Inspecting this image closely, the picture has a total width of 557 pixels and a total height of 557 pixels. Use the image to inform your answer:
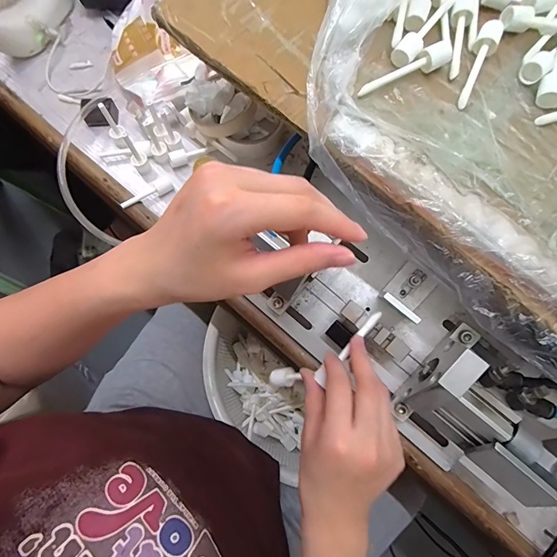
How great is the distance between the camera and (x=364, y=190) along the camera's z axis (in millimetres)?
279

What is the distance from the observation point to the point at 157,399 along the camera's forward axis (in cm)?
48.3

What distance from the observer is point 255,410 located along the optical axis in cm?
57.7

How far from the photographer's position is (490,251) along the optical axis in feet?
0.805

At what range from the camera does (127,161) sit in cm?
45.4

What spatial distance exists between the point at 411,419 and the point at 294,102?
1.030 ft

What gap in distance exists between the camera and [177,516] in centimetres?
23.1

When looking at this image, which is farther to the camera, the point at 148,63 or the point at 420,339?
the point at 148,63

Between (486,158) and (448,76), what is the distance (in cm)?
8.4

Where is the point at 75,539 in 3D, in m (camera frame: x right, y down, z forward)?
(-0.108, 0.139, 0.187)

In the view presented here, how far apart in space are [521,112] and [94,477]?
1.356 feet

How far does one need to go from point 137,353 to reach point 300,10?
487 mm

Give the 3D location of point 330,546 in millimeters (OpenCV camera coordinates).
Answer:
(39, 199, 263)

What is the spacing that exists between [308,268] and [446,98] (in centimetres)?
21.9

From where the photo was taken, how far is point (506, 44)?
1.035 ft

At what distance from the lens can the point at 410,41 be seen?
299 mm

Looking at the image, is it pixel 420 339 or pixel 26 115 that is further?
pixel 26 115

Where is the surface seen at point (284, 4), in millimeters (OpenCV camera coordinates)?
(6, -257, 331)

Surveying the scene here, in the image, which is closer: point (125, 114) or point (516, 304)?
point (516, 304)

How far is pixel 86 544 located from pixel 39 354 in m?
0.132

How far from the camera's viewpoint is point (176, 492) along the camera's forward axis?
24.6cm

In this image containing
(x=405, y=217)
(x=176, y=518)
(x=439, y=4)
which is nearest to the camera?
(x=176, y=518)

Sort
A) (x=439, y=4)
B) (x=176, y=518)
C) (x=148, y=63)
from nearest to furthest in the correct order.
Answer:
(x=176, y=518) < (x=439, y=4) < (x=148, y=63)
